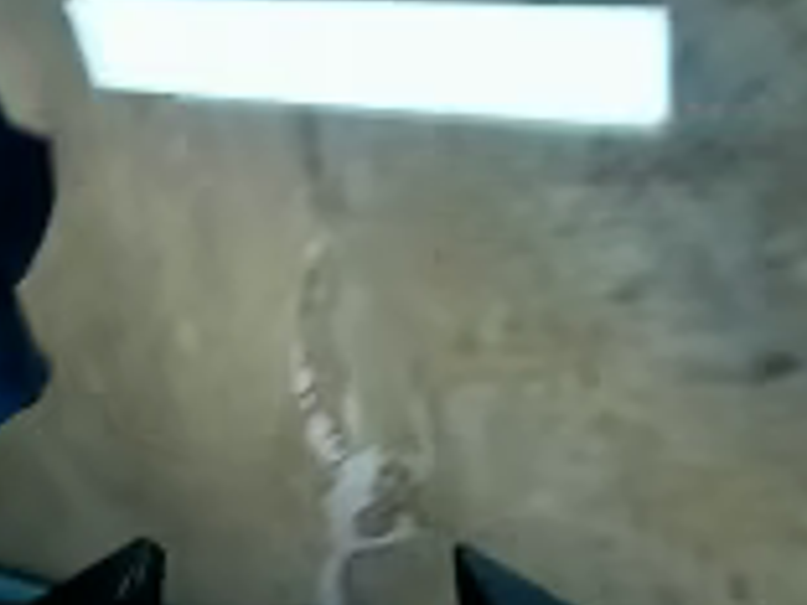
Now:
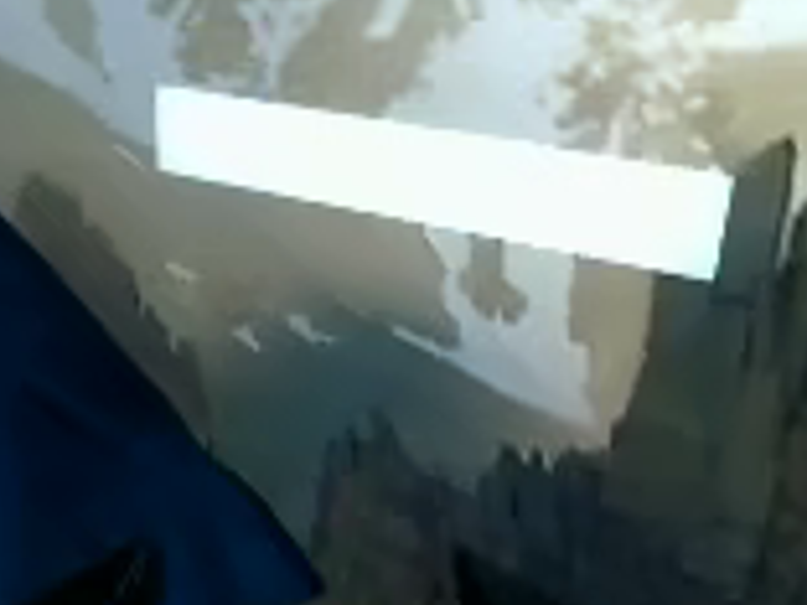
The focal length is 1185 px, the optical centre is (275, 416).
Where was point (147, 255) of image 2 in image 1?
out of view
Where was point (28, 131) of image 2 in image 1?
out of view
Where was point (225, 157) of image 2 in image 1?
out of view
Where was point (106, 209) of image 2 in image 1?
out of view
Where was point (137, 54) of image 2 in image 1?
out of view
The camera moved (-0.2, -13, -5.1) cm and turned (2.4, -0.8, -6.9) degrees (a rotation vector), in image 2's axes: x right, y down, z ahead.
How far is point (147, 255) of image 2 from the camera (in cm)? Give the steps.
Same point in image 1: out of view, so can't triangulate
Depth ≈ 35.0 cm
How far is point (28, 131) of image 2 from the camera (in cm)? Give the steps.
Same point in image 1: out of view, so can't triangulate
Depth ≈ 36.1 cm
